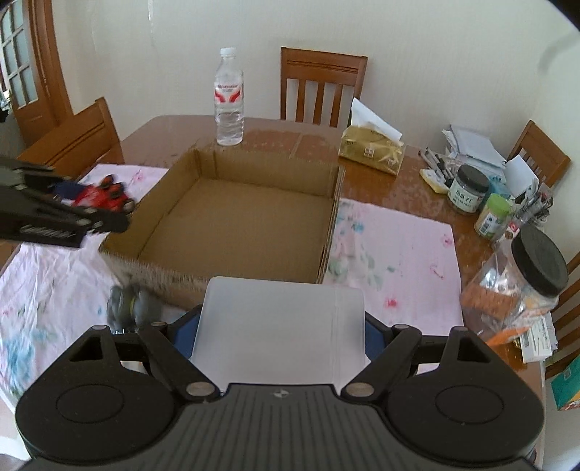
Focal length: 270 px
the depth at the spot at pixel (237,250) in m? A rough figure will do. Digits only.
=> 0.35
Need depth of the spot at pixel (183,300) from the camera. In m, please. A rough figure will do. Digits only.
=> 0.28
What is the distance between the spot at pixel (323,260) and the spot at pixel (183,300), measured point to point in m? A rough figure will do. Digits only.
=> 0.16
